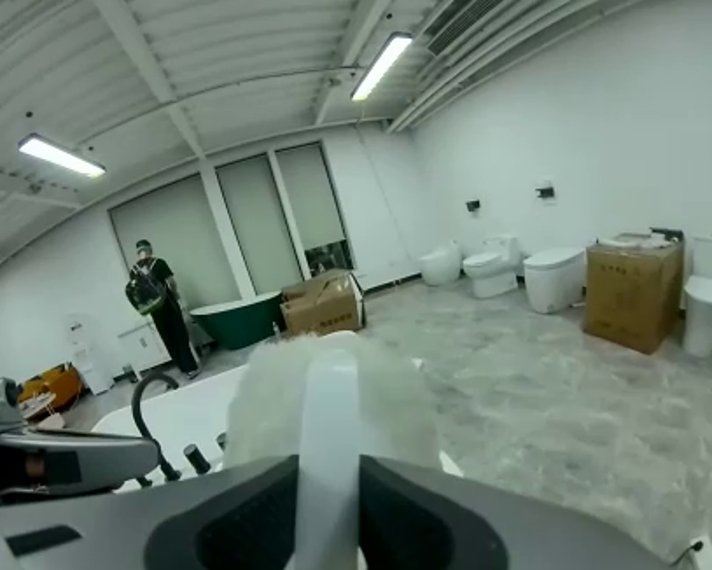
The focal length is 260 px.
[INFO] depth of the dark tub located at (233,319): 305.6 cm
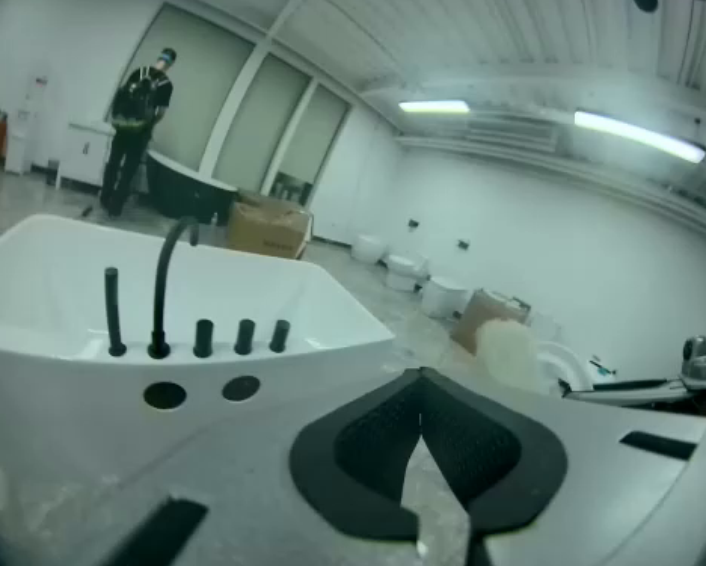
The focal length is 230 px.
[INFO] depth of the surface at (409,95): 272.1 cm
